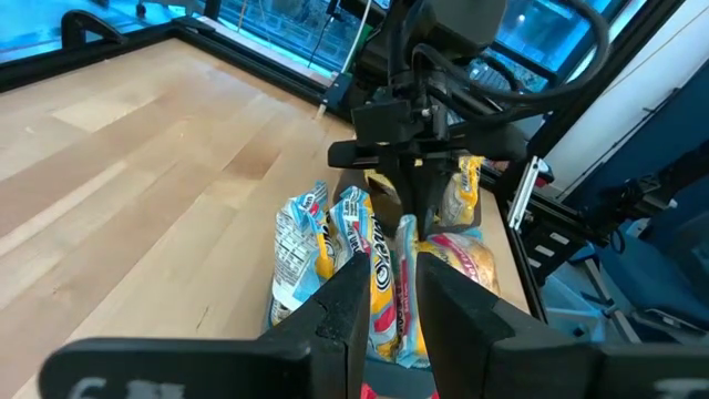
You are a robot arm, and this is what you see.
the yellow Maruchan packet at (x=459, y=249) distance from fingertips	0.204 m
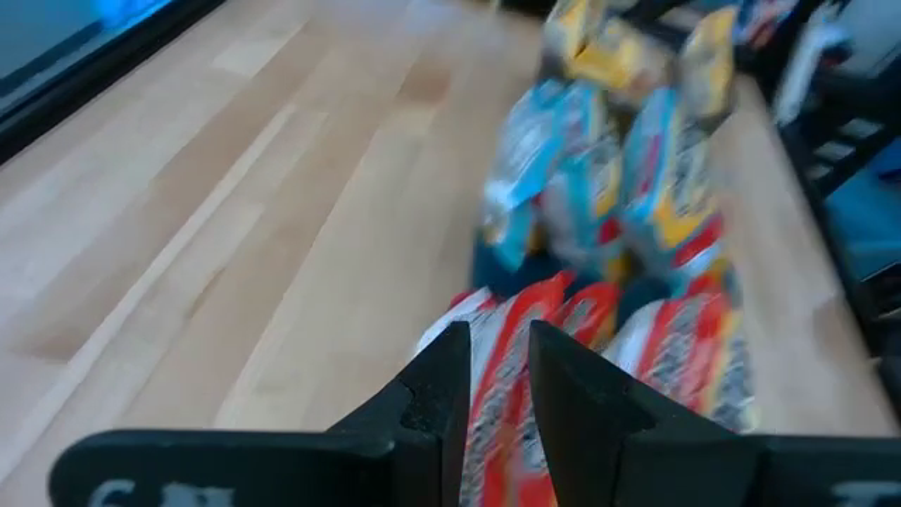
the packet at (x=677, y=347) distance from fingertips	0.110 m
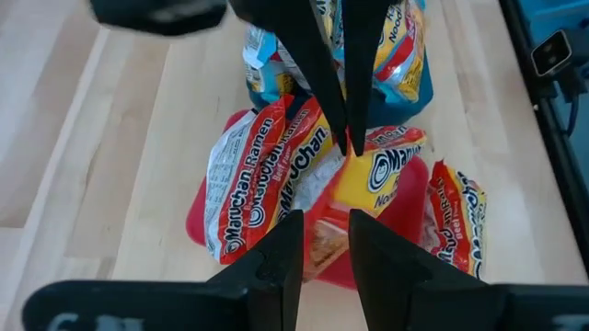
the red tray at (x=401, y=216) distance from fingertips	0.179 m
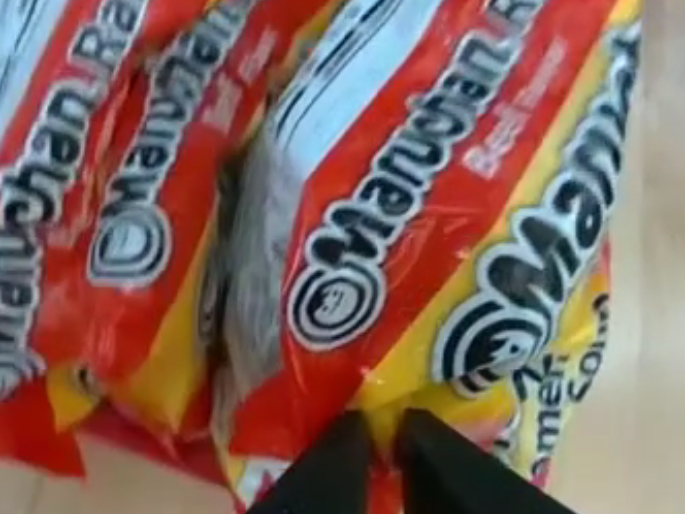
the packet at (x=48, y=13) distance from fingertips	0.086 m
